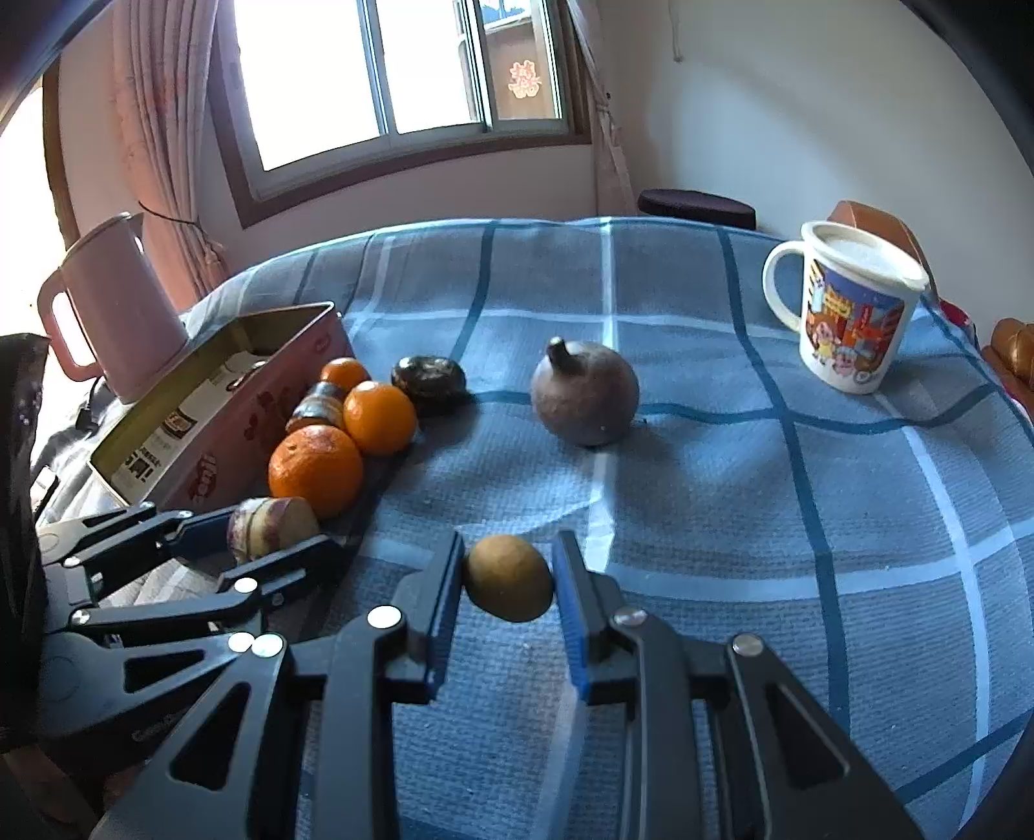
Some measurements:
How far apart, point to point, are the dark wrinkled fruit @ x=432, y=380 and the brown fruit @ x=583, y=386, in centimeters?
roughly 8.3cm
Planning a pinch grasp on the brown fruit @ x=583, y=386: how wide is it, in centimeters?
roughly 4.9cm
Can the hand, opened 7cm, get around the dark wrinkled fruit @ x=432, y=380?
yes
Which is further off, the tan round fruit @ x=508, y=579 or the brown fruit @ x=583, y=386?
the brown fruit
